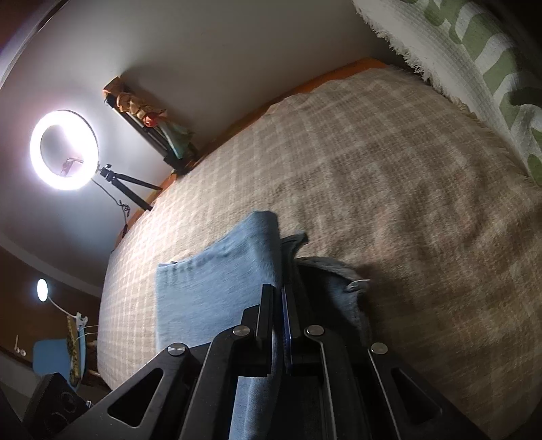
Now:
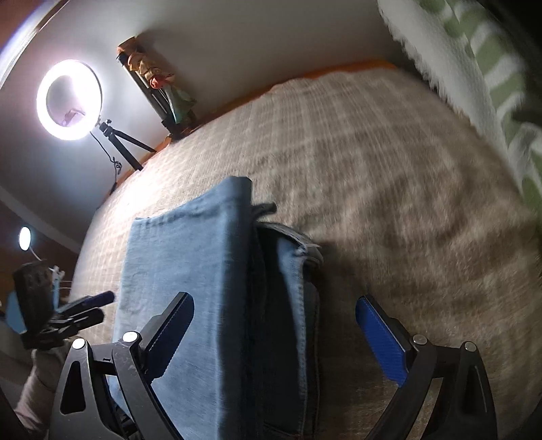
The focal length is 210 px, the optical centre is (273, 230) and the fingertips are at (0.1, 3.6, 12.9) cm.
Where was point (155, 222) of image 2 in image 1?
[183, 267]
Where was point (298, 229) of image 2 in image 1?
[334, 256]
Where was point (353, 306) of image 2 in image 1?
[400, 322]
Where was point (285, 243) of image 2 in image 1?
[332, 280]
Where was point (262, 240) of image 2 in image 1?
[304, 277]
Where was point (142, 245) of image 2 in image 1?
[173, 292]
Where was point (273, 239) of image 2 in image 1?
[321, 278]
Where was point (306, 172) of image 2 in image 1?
[328, 195]
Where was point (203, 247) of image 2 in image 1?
[238, 288]
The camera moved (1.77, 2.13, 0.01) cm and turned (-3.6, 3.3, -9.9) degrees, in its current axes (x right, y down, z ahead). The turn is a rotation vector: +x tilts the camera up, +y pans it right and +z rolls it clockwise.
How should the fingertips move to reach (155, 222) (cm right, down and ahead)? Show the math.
Same point in image 1: (183, 267)
Lens distortion: too large to triangulate
Depth ≈ 22.6 cm
Right of the camera ≈ -14.3 cm
Down from the camera ≈ -1.0 cm
Offset = (right, down, depth) - fingertips = (-14.3, -1.0, 22.6) - (0.1, 3.6, 12.9) = (-14.4, -4.6, 9.7) cm
Is that point where the fingertips would close? no
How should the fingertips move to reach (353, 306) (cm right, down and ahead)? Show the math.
Same point in image 1: (400, 322)
Lens distortion: too large to triangulate
Depth ≈ 13.5 cm
Right of the camera ≈ 5.8 cm
Down from the camera ≈ 5.5 cm
Offset = (right, down, depth) - fingertips = (5.8, 5.5, 13.5) - (0.1, 3.6, 12.9) = (5.7, 1.9, 0.6) cm
Is that point where the fingertips would close? no
